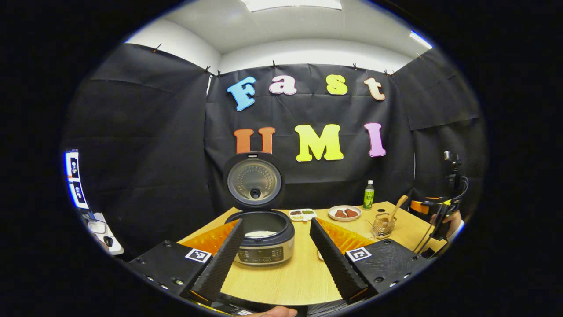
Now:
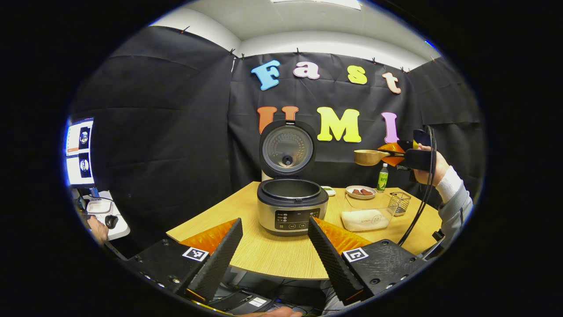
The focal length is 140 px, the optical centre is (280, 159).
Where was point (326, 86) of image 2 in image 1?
[304, 101]
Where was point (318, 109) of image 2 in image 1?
[296, 128]
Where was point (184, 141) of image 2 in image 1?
[162, 168]
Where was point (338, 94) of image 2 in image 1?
[317, 109]
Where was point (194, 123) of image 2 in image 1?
[171, 149]
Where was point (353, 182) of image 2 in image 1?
[338, 202]
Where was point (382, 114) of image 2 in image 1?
[365, 126]
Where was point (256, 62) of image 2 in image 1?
[232, 79]
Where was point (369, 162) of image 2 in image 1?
moved
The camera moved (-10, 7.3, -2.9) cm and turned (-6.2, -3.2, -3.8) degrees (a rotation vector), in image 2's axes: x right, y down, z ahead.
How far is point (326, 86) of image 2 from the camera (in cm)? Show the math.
Match in image 1: (304, 101)
Lens distortion: too large to triangulate
Depth: about 92.0 cm
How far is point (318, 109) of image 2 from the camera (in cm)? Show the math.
Match in image 1: (296, 128)
Lens distortion: too large to triangulate
Depth: about 94.0 cm
